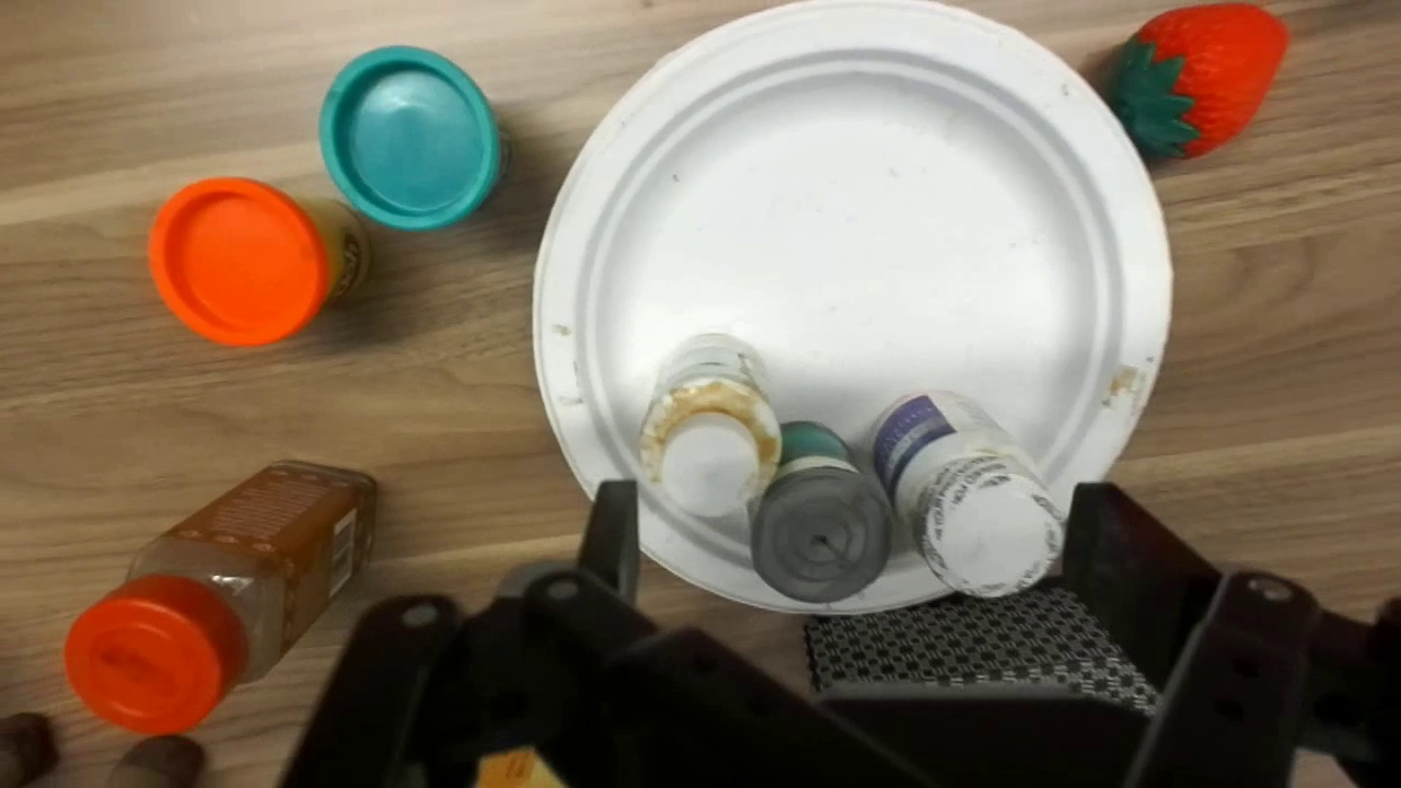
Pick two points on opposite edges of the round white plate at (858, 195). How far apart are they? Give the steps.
Real size ≈ 21.0 cm
Edges: (543, 242), (1168, 257)
Apparent size = √((1168 - 543)² + (257 - 242)²) = 625 px
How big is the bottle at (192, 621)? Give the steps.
Real size ≈ 10.8 cm
Edges: (99, 715), (343, 471)
Apparent size = √((343 - 99)² + (715 - 471)²) = 345 px
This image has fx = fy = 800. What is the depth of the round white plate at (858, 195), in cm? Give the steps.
Depth = focal length × real size / apparent size = 800 × 21.0 / 625 = 26.9 cm
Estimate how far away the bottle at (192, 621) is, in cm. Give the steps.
Depth = focal length × real size / apparent size = 800 × 10.8 / 345 = 25.0 cm
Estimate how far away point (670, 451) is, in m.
0.21
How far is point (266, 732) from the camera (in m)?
0.35
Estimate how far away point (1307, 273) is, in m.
0.29
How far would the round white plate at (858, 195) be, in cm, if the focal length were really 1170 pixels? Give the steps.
Depth = focal length × real size / apparent size = 1170 × 21.0 / 625 = 39.3 cm
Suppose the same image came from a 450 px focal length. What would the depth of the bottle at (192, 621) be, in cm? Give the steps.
Depth = focal length × real size / apparent size = 450 × 10.8 / 345 = 14.1 cm
